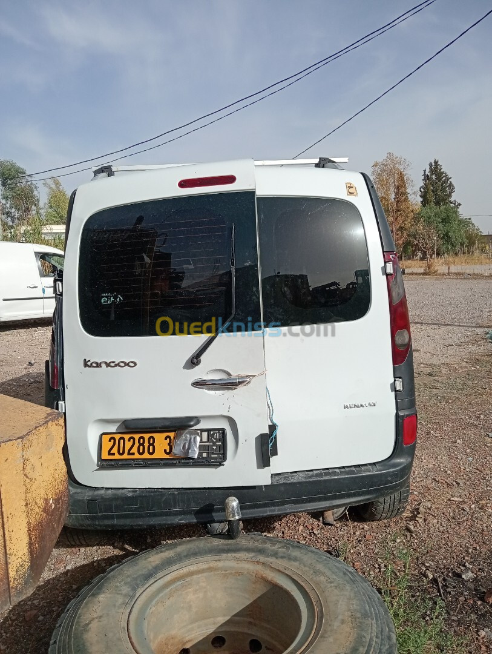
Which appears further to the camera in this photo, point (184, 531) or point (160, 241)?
point (184, 531)

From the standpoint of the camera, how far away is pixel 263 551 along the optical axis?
2281mm

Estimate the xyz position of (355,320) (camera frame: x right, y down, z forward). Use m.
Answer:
(0.56, -0.03, 2.55)

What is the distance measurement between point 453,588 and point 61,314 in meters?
2.46

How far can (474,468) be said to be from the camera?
13.3 feet

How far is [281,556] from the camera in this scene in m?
2.26

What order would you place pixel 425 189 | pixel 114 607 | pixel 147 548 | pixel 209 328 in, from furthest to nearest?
pixel 425 189, pixel 147 548, pixel 209 328, pixel 114 607

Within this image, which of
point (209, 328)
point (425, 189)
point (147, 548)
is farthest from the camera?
point (425, 189)

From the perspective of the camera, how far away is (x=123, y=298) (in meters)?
2.52

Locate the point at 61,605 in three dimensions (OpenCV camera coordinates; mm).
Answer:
(-931, 1405, 2529)

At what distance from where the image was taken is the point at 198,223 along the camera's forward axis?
8.16ft

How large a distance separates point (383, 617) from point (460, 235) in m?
55.7

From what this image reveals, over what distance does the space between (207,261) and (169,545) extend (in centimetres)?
137

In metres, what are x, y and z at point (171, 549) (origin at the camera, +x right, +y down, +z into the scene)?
(-0.35, 1.04, 2.34)

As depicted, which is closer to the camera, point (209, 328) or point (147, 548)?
point (209, 328)

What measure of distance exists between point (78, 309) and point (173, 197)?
2.43 ft

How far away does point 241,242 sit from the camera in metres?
2.47

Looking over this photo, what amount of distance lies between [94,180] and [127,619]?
6.83ft

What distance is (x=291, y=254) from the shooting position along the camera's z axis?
8.29 feet

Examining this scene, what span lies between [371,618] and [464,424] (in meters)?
3.60

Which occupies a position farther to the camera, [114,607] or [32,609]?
[32,609]

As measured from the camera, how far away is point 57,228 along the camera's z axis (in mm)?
22109

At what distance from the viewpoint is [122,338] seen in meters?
2.49
